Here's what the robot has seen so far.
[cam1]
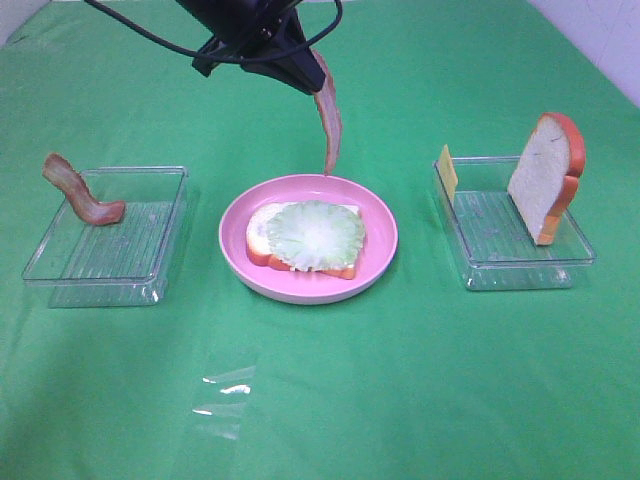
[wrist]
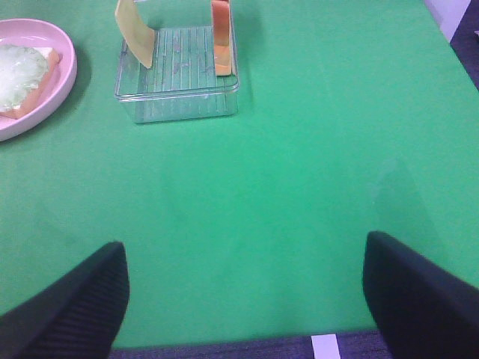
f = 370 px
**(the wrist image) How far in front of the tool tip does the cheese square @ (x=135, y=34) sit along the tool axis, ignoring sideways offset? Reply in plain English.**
The cheese square @ (x=135, y=34) is 40.1 centimetres ahead.

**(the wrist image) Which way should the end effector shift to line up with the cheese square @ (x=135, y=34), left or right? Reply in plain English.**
I'm going with left.

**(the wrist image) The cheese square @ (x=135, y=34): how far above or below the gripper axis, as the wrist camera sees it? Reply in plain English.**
Should be 5.8 centimetres up.

